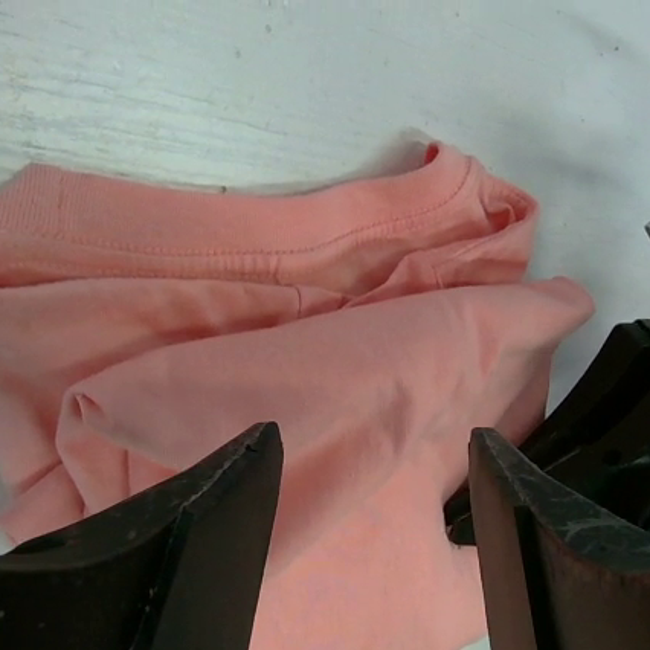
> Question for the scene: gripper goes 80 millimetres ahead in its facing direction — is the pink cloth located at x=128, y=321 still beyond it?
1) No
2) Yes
1)
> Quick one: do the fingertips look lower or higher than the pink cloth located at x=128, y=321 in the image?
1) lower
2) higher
1)
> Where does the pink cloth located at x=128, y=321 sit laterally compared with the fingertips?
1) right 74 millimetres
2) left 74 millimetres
2)
